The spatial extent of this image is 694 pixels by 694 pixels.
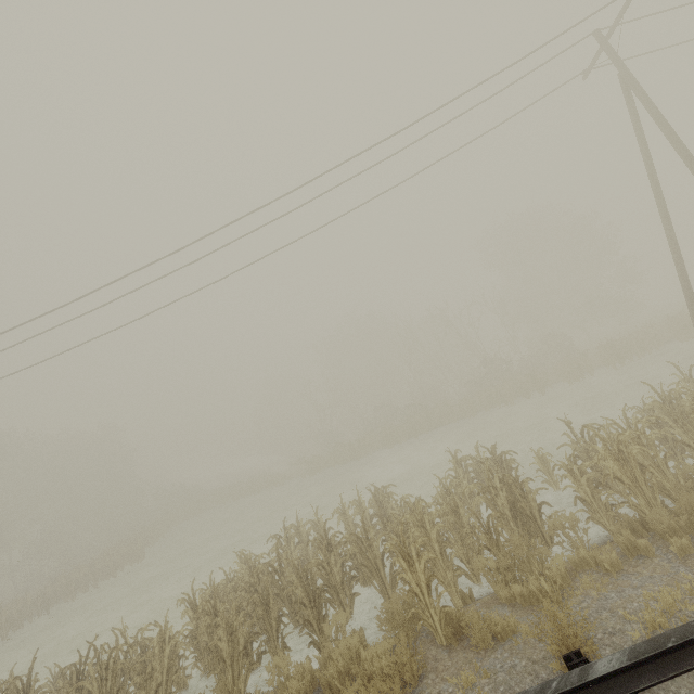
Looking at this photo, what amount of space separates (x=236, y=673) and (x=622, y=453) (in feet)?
27.2

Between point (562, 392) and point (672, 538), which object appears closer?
point (672, 538)

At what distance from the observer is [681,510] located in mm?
5508

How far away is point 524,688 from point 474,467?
6.59 meters

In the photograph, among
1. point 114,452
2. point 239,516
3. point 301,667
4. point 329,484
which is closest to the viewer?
point 301,667

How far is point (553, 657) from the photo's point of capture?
14.2 ft

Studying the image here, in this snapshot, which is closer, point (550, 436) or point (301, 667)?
point (301, 667)

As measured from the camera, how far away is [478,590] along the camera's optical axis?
680 cm

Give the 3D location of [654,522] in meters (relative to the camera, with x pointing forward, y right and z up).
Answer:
(5.70, 5.05, -2.88)

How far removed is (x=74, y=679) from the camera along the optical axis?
6945 millimetres

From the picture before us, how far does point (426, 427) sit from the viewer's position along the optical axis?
29.1 meters

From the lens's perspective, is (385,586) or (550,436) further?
(550,436)

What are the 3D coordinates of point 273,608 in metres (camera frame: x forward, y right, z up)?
(7.36, -1.55, -5.55)

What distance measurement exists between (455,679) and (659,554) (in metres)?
3.59

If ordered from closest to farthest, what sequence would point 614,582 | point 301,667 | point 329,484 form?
point 614,582 → point 301,667 → point 329,484

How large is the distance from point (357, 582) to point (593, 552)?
535 centimetres

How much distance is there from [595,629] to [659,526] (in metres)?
2.40
